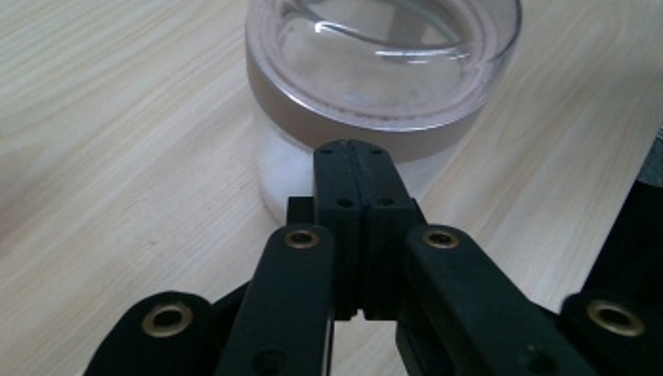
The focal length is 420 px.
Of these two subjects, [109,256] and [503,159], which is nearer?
[109,256]

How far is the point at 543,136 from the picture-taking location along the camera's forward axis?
234 mm

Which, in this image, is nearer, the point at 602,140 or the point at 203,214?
the point at 203,214

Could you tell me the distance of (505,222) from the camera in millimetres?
206

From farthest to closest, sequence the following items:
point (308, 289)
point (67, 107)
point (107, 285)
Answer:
point (67, 107)
point (107, 285)
point (308, 289)

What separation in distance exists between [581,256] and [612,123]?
9.3cm

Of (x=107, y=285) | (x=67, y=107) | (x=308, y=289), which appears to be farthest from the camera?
(x=67, y=107)

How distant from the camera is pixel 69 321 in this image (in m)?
0.164

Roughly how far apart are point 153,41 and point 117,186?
98mm

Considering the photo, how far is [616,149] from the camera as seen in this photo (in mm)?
234

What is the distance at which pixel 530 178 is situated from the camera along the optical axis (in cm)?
21.9

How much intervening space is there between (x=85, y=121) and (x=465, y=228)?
0.199 meters

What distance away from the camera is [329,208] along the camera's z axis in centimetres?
8.4

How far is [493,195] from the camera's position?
21.2 cm

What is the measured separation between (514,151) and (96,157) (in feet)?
0.711

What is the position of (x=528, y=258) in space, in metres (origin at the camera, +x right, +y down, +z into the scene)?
(0.092, 0.033, 0.198)

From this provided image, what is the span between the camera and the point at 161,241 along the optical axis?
0.603 ft

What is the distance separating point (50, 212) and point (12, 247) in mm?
20

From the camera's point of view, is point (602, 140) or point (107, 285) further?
point (602, 140)

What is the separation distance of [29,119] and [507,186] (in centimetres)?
24.8

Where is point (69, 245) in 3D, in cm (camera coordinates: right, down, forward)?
(-11.5, 2.5, 17.9)

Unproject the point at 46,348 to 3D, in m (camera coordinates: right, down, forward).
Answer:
(-0.111, 0.063, 0.159)

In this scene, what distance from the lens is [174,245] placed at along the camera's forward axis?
18.4cm
